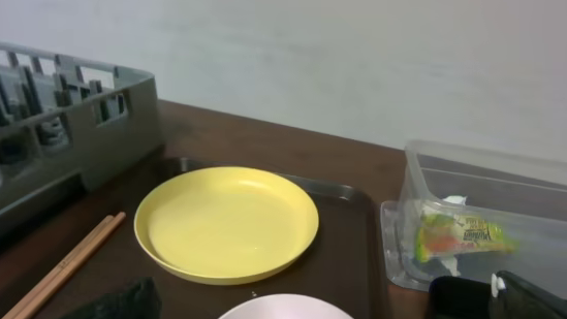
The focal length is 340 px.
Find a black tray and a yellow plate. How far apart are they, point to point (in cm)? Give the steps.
Black tray: pixel (336, 275), depth ≈ 32.4 cm
Yellow plate: pixel (228, 218), depth ≈ 37.1 cm
Difference across the image ≈ 12.6 cm
Depth difference = 37.1 − 32.4 = 4.7 cm
Total distance = √(difference across the image² + depth difference²) = √(12.6² + 4.7²) = 13.4 cm
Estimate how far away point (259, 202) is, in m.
0.40
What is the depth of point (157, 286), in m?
0.28
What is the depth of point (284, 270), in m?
0.32
